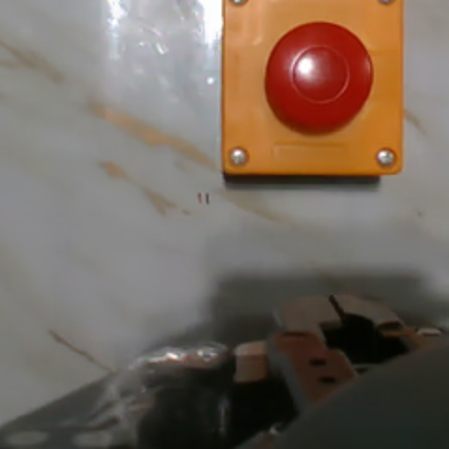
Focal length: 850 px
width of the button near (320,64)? Roughly 3.9 centimetres.
